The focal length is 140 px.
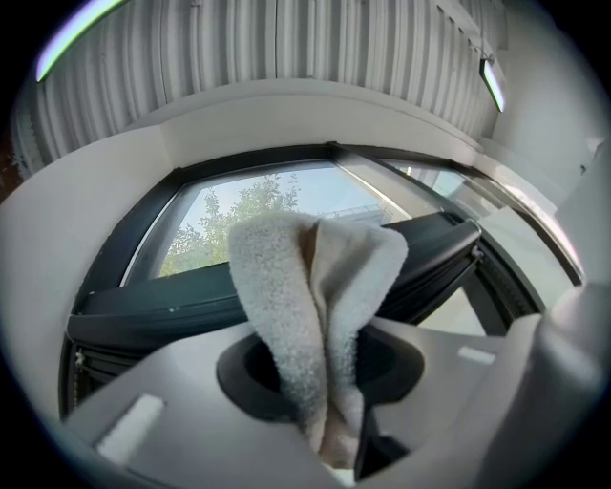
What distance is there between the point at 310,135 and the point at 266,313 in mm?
874

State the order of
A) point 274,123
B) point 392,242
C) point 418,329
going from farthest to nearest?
point 274,123 > point 392,242 > point 418,329

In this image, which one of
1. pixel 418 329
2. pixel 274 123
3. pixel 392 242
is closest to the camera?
pixel 418 329

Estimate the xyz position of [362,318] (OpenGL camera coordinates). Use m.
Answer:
(0.029, -0.044, -0.073)

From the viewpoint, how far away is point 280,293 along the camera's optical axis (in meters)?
0.066

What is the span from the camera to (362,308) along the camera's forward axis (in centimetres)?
7.5

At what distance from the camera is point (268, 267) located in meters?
0.069

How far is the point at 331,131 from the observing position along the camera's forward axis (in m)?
0.694

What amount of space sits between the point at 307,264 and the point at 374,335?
54 millimetres

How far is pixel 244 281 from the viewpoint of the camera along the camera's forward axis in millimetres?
67

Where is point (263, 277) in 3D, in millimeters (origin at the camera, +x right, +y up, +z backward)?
(-23, -18, -68)

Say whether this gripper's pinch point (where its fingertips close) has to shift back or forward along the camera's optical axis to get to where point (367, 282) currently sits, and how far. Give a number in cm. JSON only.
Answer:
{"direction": "back", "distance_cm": 2.9}

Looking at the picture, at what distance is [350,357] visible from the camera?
0.230 ft

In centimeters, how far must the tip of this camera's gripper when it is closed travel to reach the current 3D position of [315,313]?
4.1

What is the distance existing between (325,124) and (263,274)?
0.889 metres

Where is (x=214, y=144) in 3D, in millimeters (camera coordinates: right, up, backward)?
(-491, 492, -573)

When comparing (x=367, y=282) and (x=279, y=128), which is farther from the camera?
(x=279, y=128)

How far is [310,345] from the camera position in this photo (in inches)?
2.53

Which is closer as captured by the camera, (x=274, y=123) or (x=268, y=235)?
(x=268, y=235)

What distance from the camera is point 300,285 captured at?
0.234 feet

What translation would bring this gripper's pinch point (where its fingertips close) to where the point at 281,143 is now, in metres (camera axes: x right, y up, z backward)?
(-0.166, 0.573, -0.566)

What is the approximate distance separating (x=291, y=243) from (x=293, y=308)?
3.4 cm

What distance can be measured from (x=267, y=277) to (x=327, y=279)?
0.120 feet

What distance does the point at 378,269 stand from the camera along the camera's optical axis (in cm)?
8.3

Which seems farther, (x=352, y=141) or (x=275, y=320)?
(x=352, y=141)

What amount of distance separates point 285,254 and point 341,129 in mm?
917

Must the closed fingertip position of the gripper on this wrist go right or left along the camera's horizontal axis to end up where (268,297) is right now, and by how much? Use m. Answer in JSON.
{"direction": "left", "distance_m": 0.028}
